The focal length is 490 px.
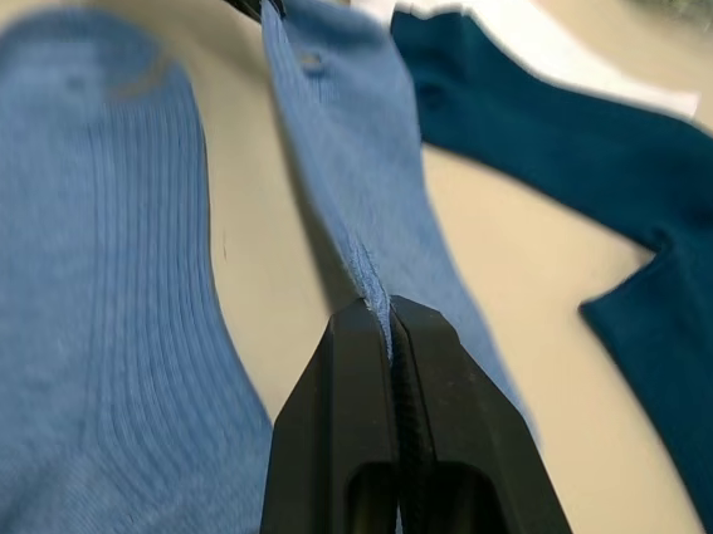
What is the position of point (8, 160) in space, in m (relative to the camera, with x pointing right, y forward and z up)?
(-0.115, 0.156, 0.035)

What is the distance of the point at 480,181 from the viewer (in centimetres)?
22.1

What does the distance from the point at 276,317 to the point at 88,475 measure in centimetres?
6.7

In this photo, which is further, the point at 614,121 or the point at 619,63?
the point at 619,63

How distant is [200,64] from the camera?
21.0 centimetres

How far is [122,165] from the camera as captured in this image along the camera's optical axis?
0.166 metres

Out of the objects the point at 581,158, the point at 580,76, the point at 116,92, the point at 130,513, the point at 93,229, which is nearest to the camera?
the point at 130,513

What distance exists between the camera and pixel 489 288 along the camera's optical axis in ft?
0.623

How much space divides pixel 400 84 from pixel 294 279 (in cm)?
10.6

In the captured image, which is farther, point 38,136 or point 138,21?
point 138,21

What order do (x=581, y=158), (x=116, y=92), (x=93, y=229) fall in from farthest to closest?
(x=581, y=158), (x=116, y=92), (x=93, y=229)

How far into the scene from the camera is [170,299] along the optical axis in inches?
5.69

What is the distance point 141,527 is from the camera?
113 millimetres

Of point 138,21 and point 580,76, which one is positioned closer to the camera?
point 138,21

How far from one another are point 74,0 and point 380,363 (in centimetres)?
23.4

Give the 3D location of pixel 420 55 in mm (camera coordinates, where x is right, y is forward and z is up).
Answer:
(31, 238, 102)

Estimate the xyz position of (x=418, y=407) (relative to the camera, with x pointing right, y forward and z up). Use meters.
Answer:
(0.008, 0.066, -0.019)

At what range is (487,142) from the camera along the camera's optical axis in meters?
0.229

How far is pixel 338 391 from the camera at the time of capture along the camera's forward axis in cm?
6.6

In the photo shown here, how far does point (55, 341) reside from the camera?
129 mm

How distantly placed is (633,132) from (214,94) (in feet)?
0.643

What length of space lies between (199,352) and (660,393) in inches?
6.33
